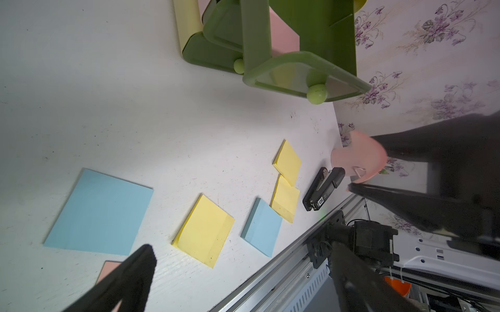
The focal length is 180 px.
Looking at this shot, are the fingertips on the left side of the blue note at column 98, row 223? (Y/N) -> N.
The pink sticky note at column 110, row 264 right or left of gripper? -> Left.
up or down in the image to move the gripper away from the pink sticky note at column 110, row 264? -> Up.
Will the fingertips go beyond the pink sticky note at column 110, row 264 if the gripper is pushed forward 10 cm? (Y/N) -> Y.
